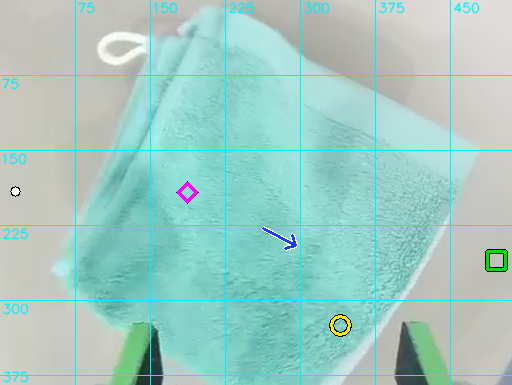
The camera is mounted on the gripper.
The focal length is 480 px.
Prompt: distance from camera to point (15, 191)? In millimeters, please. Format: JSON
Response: {"estimate_mm": 325}

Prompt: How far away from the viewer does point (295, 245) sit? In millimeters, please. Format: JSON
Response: {"estimate_mm": 237}

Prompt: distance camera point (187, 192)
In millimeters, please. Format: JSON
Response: {"estimate_mm": 248}

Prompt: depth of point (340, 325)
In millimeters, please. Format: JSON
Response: {"estimate_mm": 235}

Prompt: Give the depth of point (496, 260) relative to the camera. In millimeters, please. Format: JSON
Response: {"estimate_mm": 261}

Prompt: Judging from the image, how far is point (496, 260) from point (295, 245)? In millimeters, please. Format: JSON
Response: {"estimate_mm": 127}

